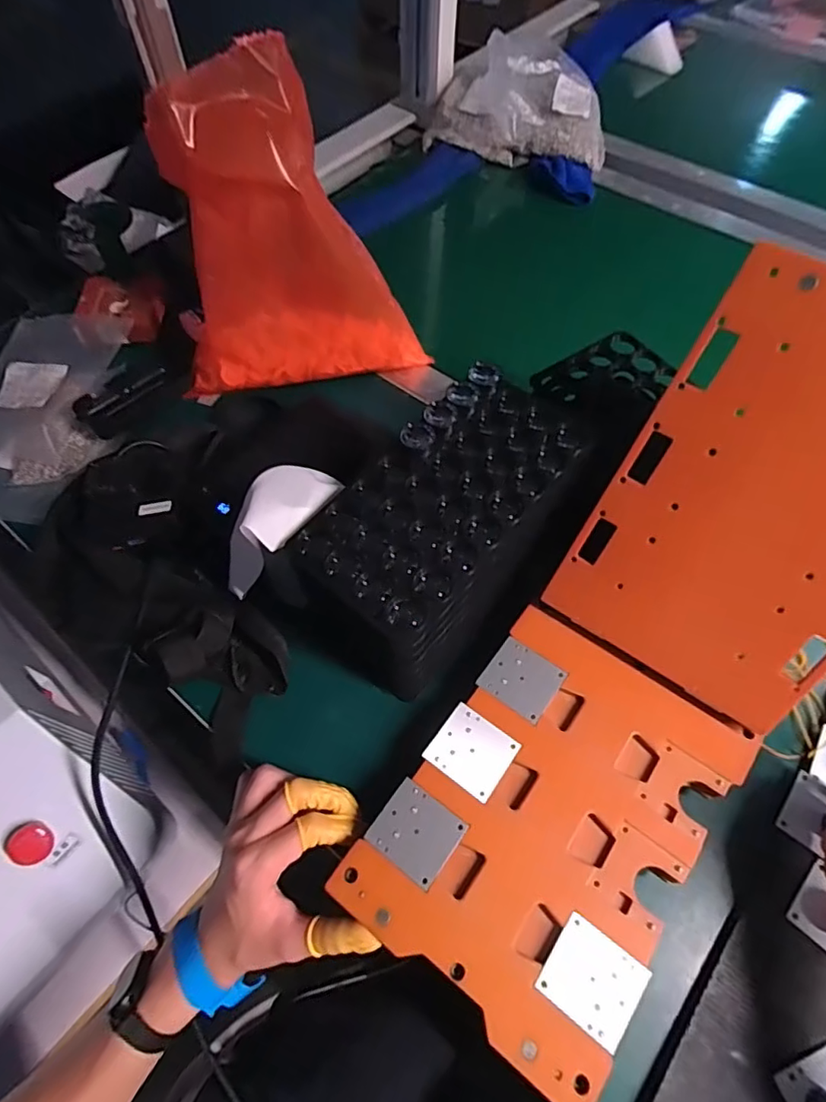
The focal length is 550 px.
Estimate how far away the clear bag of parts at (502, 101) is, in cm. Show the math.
Edges: (422, 138), (604, 138)
Physical size ≈ 24.5 cm
Apparent size = 604 - 422 = 182 px
Depth = focal length × physical size / apparent size = 550 × 24.5 / 182 = 74.0 cm
